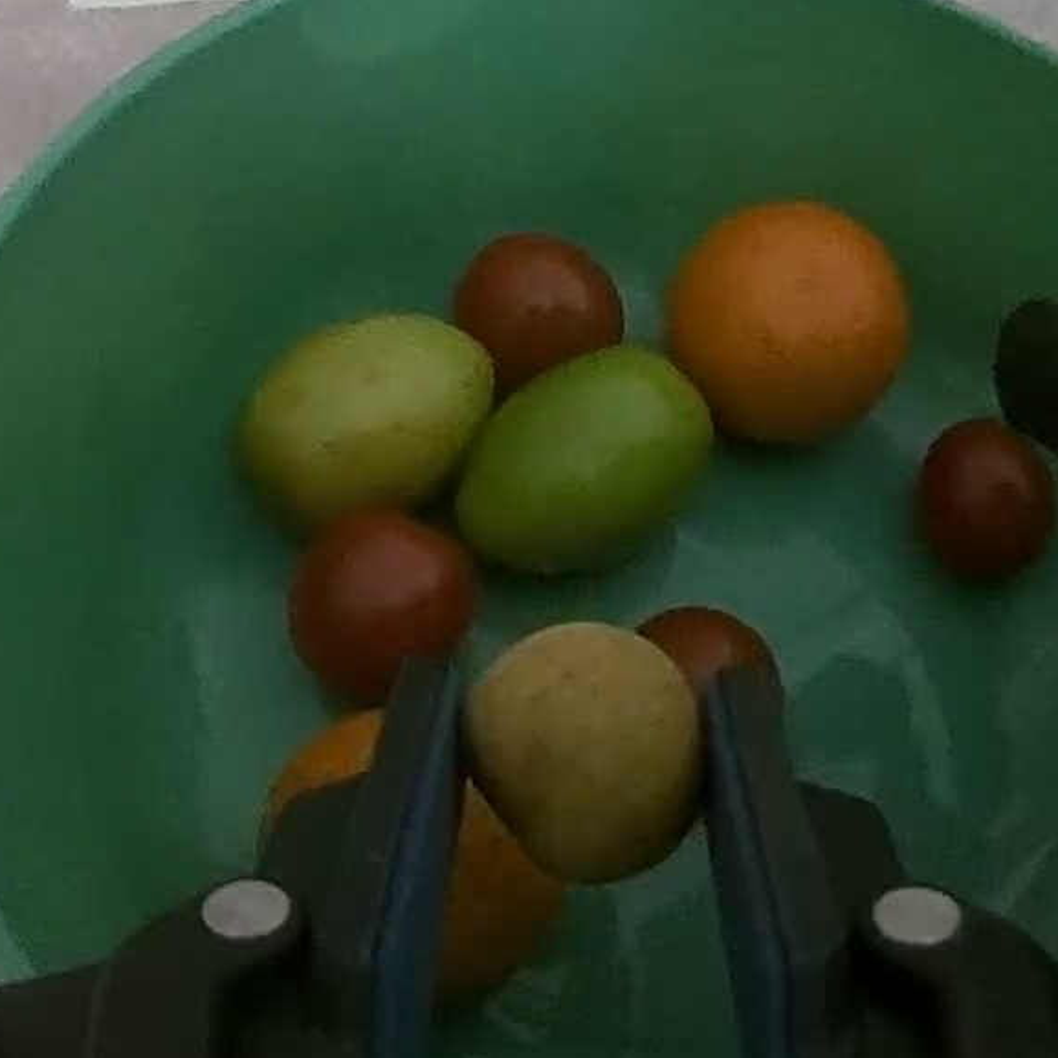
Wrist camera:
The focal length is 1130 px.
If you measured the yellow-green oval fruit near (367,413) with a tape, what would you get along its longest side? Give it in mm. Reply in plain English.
Estimated 43 mm.

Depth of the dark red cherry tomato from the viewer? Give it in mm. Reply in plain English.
About 201 mm.

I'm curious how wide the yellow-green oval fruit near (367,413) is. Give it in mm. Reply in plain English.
The yellow-green oval fruit near (367,413): about 31 mm.

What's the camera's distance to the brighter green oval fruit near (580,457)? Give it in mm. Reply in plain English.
Looks like 179 mm.

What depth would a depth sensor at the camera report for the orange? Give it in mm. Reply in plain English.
About 193 mm.

